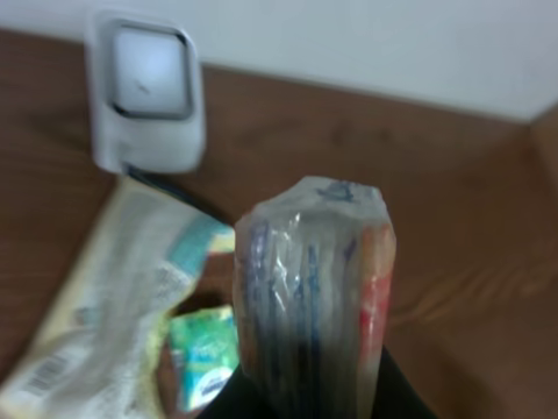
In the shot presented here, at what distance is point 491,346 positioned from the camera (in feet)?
1.598

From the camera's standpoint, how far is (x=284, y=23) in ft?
1.396

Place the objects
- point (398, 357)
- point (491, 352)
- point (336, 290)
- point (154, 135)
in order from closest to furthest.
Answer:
1. point (336, 290)
2. point (154, 135)
3. point (398, 357)
4. point (491, 352)

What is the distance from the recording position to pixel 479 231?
0.565m

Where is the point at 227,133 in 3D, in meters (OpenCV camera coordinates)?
(-0.058, -0.086, 0.435)

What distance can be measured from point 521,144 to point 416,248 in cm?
42.5

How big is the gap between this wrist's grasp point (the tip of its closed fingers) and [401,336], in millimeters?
382

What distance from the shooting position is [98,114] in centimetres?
31.6

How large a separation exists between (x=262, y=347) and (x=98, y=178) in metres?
0.335

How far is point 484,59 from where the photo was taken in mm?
548

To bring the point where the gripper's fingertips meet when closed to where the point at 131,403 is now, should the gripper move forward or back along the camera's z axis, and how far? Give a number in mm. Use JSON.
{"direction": "forward", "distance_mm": 148}

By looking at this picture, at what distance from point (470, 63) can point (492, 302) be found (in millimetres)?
359

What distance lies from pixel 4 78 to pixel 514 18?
58.7 cm

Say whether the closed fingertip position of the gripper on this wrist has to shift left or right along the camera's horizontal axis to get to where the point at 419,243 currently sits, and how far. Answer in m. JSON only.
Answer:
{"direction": "right", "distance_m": 0.184}

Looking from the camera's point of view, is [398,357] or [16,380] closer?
[16,380]

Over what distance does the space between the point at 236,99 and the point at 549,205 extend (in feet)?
2.070

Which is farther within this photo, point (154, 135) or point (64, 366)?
point (154, 135)

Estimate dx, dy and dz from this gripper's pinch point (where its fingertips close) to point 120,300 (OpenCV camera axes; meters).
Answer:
(-0.119, 0.031, 0.182)

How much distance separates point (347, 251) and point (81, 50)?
42.7cm

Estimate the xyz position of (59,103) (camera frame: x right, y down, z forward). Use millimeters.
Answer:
(-204, -100, 369)

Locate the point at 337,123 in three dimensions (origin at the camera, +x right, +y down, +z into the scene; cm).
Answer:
(8.2, -11.8, 51.6)

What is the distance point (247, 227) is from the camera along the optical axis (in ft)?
0.241

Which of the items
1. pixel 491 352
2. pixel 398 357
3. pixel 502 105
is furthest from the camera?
pixel 502 105

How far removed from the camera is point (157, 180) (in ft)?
1.242

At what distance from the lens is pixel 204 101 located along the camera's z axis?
0.437 metres

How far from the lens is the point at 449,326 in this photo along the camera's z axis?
468 millimetres
